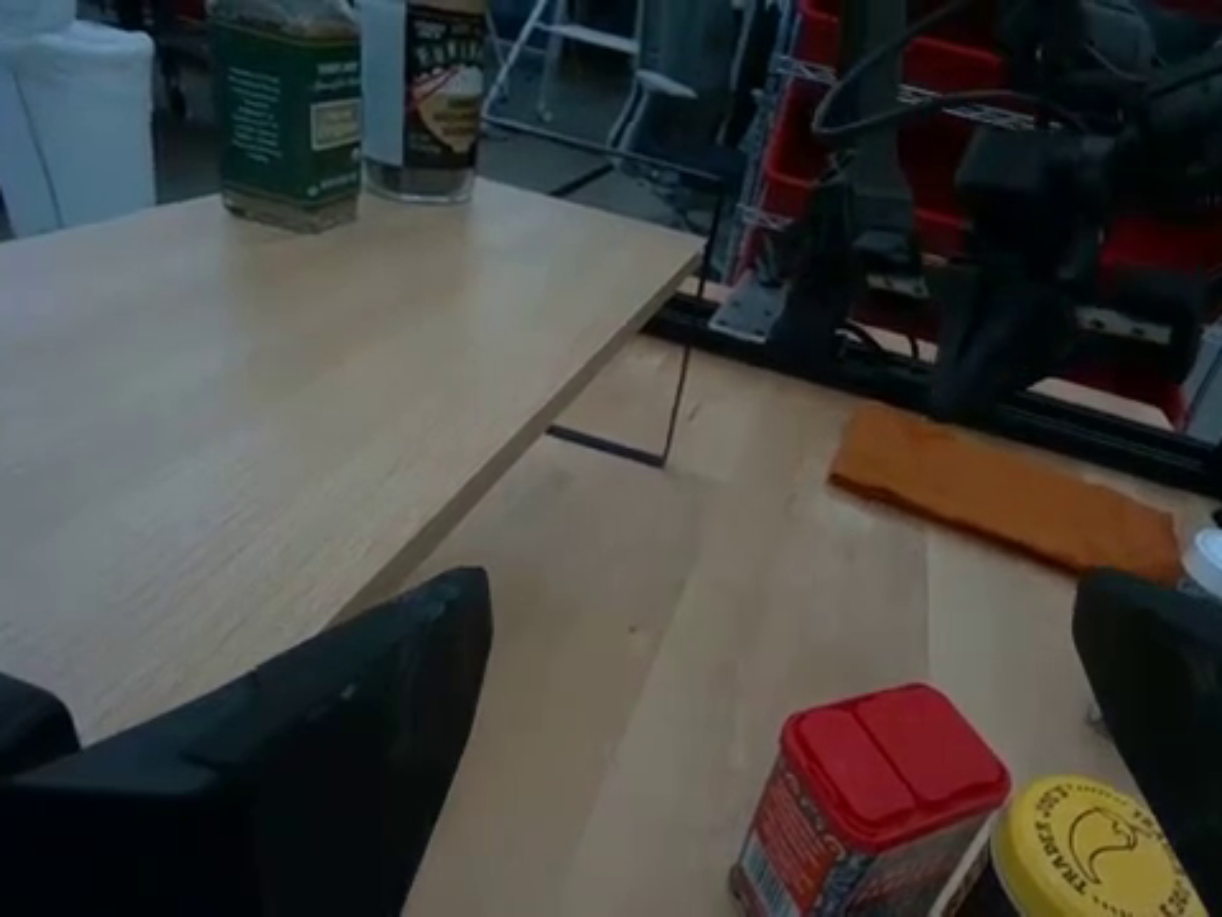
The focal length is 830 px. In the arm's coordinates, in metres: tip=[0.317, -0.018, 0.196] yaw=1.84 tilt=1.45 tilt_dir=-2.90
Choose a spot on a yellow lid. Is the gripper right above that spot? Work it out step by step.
Yellow lid: at (1083, 854)
Going straight down, the gripper lands at: (693, 873)
Gap right in the image ≈ 0.103 m
Gap up in the image ≈ 0.046 m
Image right, in the arm's axes = (cos(yaw), sin(yaw)) = (cos(1.84), sin(1.84)) = (-0.266, 0.964)
Image up, in the arm's axes = (-sin(yaw), cos(yaw)) = (-0.964, -0.266)
Move = gap right × image right + gap up × image up = 0.103 × (-0.266, 0.964) + 0.046 × (-0.964, -0.266) = (-0.072, 0.087) m
New position = tip + move = (0.317, -0.018) + (-0.072, 0.087) = (0.245, 0.069) m
Length of the move = √((-0.072)² + 0.087²) = 0.113 m
Lined up (within 0.02 m)? 0.113 ≥ 0.02, so no
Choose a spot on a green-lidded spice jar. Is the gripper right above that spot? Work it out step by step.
Green-lidded spice jar: at (286, 49)
Going straight down, the gripper lands at: (693, 873)
Gap right in the image ≈ -0.181 m
Gap up in the image ≈ 0.250 m
Image right, in the arm's axes = (cos(yaw), sin(yaw)) = (cos(1.84), sin(1.84)) = (-0.266, 0.964)
Image up, in the arm's axes = (-sin(yaw), cos(yaw)) = (-0.964, -0.266)
Move = gap right × image right + gap up × image up = -0.181 × (-0.266, 0.964) + 0.250 × (-0.964, -0.266) = (-0.193, -0.241) m
New position = tip + move = (0.317, -0.018) + (-0.193, -0.241) = (0.124, -0.259) m
Length of the move = √((-0.193)² + (-0.241)²) = 0.309 m
Lined up (within 0.02 m)? 0.309 ≥ 0.02, so no
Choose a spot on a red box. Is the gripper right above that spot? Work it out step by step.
Red box: at (887, 788)
Going straight down, the gripper lands at: (693, 873)
Gap right in the image ≈ 0.069 m
Gap up in the image ≈ 0.082 m
Image right, in the arm's axes = (cos(yaw), sin(yaw)) = (cos(1.84), sin(1.84)) = (-0.266, 0.964)
Image up, in the arm's axes = (-sin(yaw), cos(yaw)) = (-0.964, -0.266)
Move = gap right × image right + gap up × image up = 0.069 × (-0.266, 0.964) + 0.082 × (-0.964, -0.266) = (-0.097, 0.045) m
New position = tip + move = (0.317, -0.018) + (-0.097, 0.045) = (0.220, 0.027) m
Length of the move = √((-0.097)² + 0.045²) = 0.107 m
Lined up (within 0.02 m)? 0.107 ≥ 0.02, so no
